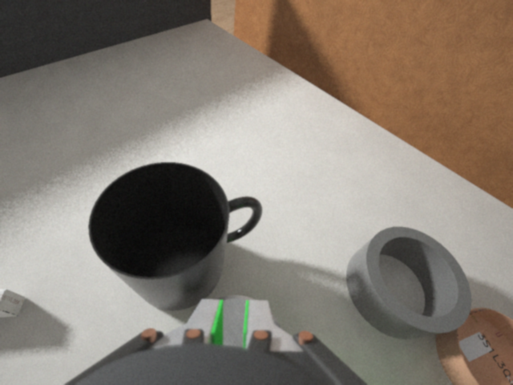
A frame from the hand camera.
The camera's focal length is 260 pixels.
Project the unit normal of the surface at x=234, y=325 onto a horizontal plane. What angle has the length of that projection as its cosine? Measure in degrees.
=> 90 deg.
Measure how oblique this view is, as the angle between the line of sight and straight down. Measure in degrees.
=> 36 deg.
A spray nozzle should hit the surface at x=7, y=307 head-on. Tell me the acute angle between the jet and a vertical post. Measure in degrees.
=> 90 deg.
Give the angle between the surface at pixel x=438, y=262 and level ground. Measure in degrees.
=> 90 deg.
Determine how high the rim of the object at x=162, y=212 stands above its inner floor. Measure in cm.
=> 10 centimeters.
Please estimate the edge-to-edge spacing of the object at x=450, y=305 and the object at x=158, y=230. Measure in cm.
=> 11 centimeters.
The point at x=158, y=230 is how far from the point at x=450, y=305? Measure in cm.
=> 30 centimeters.
